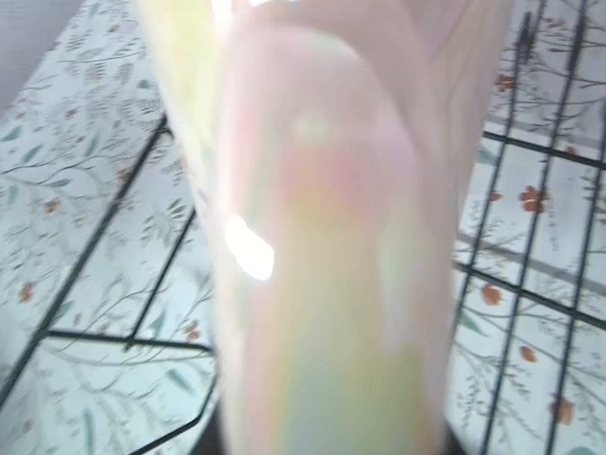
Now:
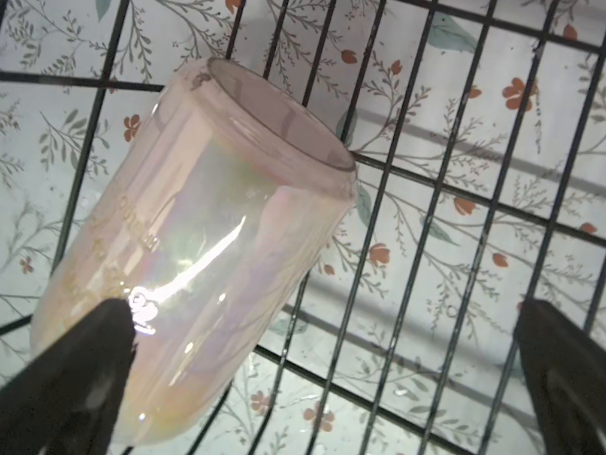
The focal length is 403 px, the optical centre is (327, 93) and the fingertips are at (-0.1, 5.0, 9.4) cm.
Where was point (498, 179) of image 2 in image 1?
[521, 271]
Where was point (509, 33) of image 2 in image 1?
[522, 149]
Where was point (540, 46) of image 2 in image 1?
[548, 160]
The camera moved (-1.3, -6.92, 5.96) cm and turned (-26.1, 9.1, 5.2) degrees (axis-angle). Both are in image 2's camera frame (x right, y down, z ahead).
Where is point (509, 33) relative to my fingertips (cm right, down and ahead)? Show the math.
Same point in image 1: (522, 149)
Lens distortion: small, but non-square pixels can throw off triangulation
Depth ~ 20.9 cm
Right of the camera ~ 9.4 cm
Down from the camera ~ -2.9 cm
Offset = (right, down, depth) - fingertips = (9.4, -2.9, 20.9) - (-0.1, 5.0, 9.4) = (9.5, -7.9, 11.5) cm
If I closed now, would that point be between the fingertips? no
